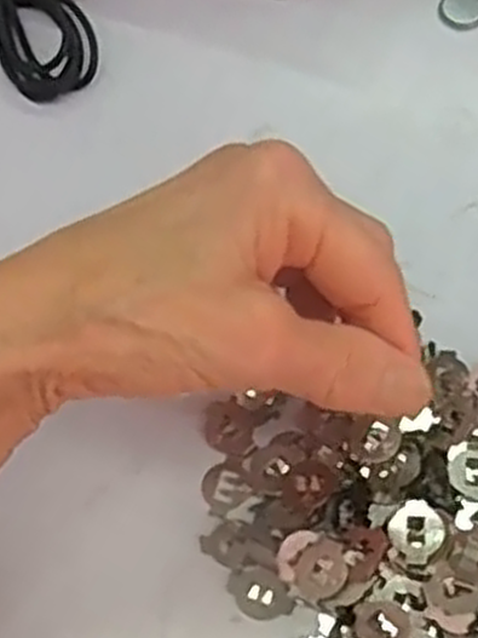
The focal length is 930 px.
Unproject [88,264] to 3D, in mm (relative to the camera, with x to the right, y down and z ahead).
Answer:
(-35, -13, 223)

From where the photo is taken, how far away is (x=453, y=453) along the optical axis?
29.2 centimetres

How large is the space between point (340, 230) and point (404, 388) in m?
0.046

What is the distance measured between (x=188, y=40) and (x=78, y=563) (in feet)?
0.705

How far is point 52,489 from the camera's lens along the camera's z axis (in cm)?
30.7

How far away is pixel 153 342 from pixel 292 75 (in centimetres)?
19.2

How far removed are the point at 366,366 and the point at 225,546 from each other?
0.280 ft

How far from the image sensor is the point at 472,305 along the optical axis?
0.330 metres

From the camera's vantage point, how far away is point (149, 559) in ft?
0.976

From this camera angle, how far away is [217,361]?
8.93 inches

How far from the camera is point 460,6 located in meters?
0.389

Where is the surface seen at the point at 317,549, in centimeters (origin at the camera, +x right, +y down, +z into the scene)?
(2.5, 7.3, 28.9)

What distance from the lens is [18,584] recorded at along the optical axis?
0.970ft

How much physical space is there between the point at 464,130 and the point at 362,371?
155 mm

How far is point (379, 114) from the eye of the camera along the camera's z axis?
0.367 metres

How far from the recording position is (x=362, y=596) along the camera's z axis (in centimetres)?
28.1

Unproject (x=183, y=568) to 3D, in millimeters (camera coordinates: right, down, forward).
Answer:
(-18, 80, 295)

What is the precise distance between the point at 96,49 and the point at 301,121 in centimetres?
8.9
